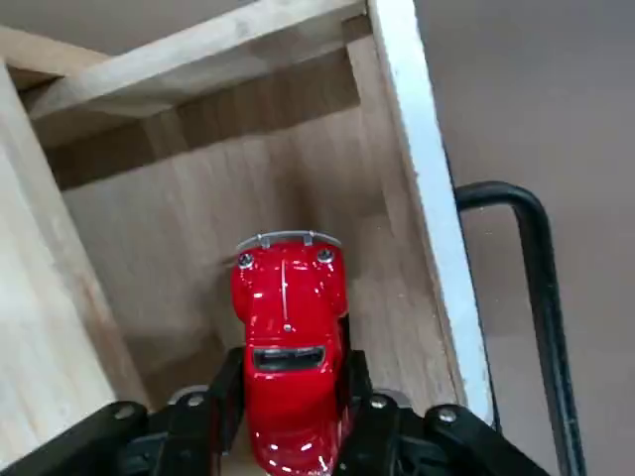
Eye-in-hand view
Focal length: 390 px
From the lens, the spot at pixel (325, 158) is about 150 mm away.
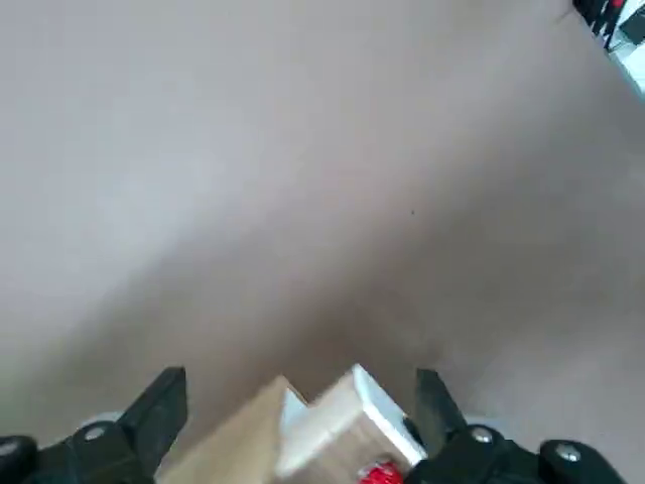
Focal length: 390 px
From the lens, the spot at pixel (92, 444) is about 92 mm away.
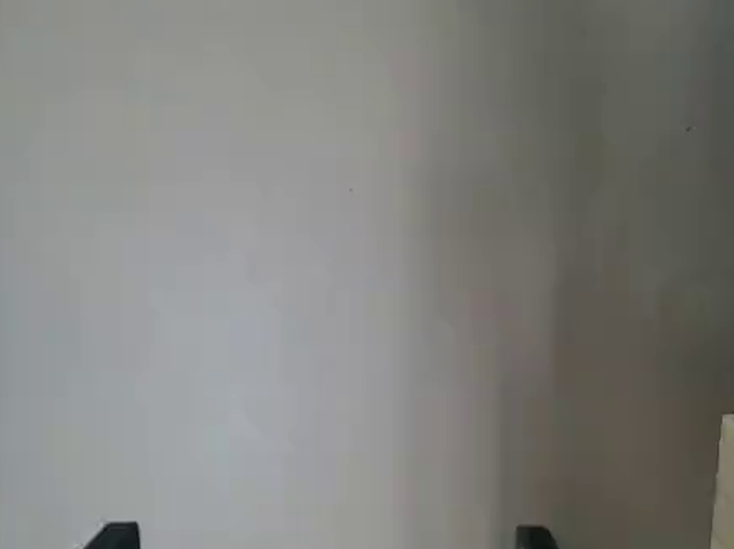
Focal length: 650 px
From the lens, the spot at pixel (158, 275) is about 581 mm away.
